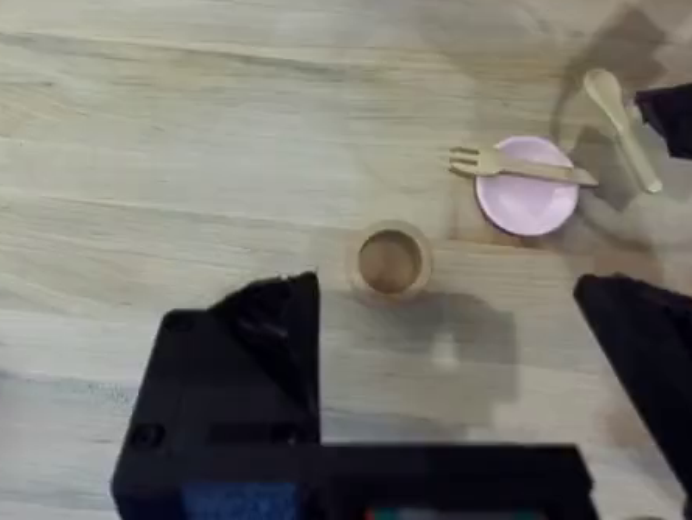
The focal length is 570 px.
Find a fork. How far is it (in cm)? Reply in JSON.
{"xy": [475, 162], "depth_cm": 44.0}
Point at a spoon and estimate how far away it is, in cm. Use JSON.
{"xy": [602, 86], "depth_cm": 46.1}
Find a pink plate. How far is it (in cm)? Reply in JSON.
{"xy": [527, 206], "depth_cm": 44.4}
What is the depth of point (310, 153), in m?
0.46
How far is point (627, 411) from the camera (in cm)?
42.5
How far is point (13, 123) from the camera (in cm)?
46.5
